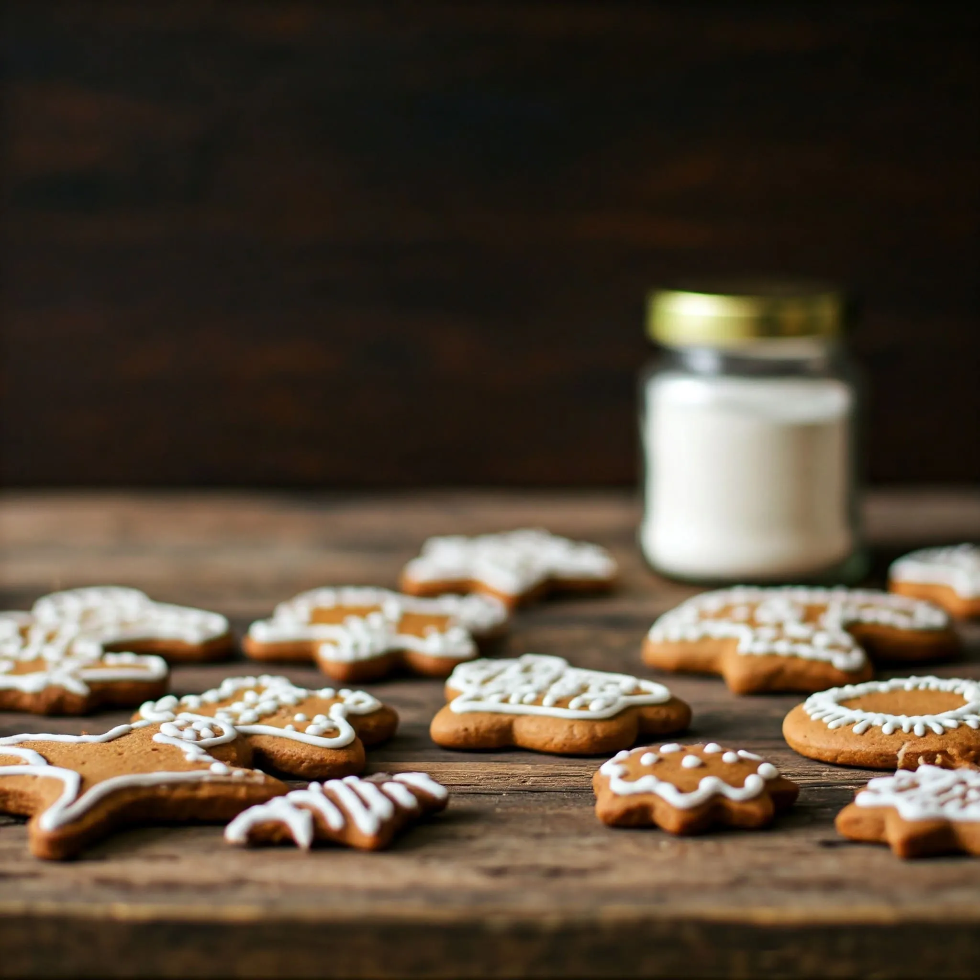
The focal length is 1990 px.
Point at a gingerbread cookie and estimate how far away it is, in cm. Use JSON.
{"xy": [796, 635], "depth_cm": 55.3}
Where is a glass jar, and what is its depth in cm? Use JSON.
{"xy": [751, 437], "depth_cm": 62.3}
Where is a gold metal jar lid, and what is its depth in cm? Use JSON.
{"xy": [743, 314], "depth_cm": 61.0}
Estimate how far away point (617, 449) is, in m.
0.83
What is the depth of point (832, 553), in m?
0.64
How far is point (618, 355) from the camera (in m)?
0.81
